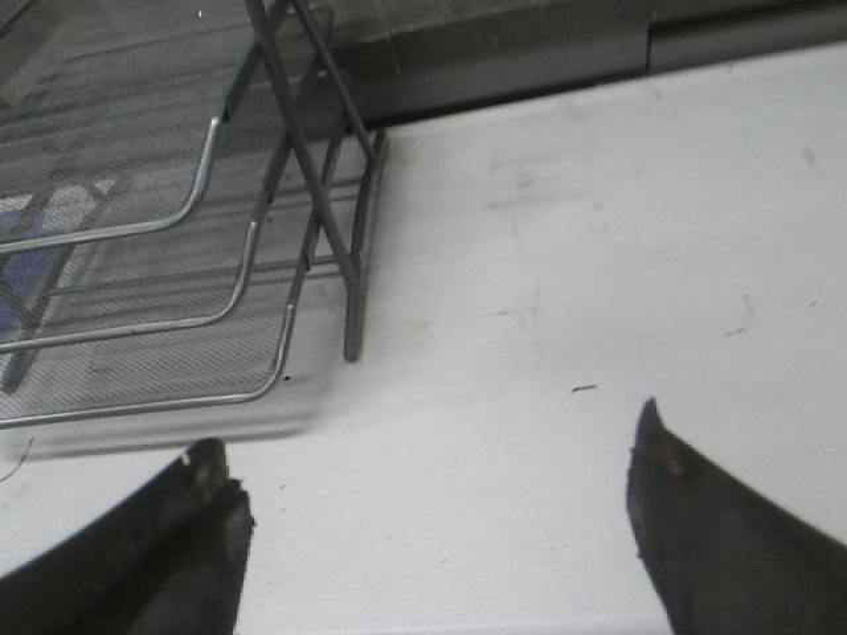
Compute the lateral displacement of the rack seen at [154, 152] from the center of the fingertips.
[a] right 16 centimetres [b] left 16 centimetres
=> [b]
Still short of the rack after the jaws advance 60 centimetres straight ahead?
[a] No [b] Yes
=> [a]
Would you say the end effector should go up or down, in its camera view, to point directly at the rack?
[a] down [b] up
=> [b]
